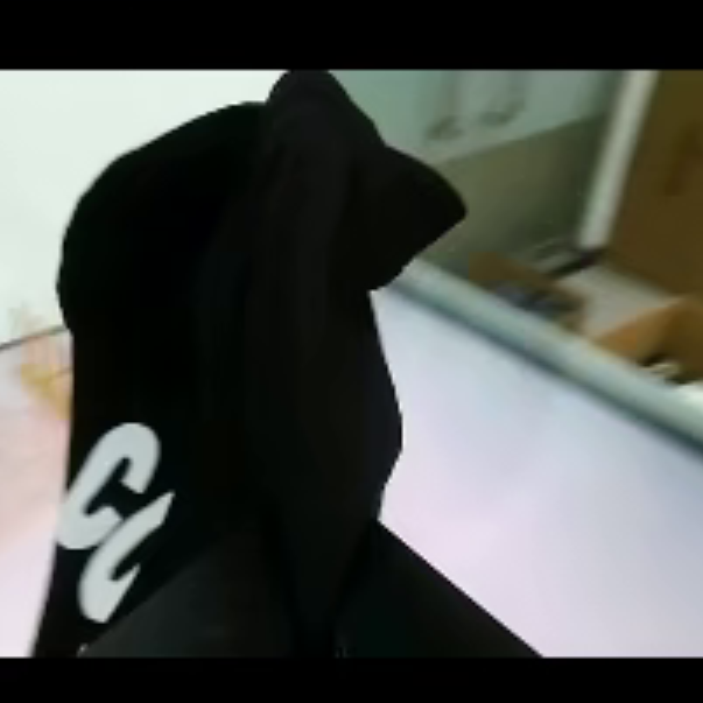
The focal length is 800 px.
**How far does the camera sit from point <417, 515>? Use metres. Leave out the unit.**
0.85

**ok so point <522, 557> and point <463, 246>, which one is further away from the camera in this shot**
point <463, 246>

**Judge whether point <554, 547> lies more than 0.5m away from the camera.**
Yep.

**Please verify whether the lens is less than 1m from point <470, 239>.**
Nope.

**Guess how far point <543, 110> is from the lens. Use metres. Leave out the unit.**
2.20

